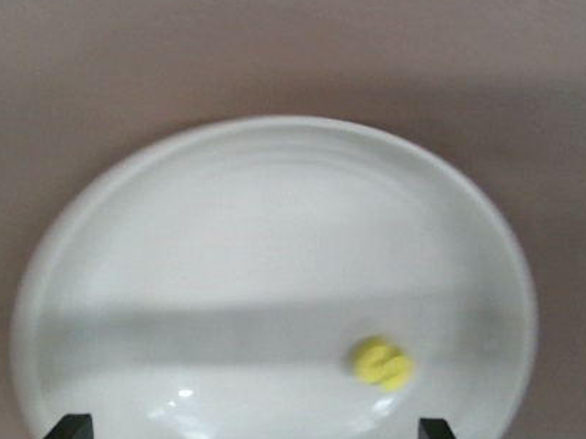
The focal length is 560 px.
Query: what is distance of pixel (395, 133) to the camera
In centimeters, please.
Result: 21.3 cm.
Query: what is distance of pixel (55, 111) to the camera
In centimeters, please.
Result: 20.0 cm.
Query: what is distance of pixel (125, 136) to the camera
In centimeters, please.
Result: 20.5 cm.
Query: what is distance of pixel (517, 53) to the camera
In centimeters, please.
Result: 20.7 cm.
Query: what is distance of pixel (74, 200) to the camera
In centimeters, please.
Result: 21.2 cm.
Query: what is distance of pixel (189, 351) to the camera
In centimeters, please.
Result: 23.2 cm.
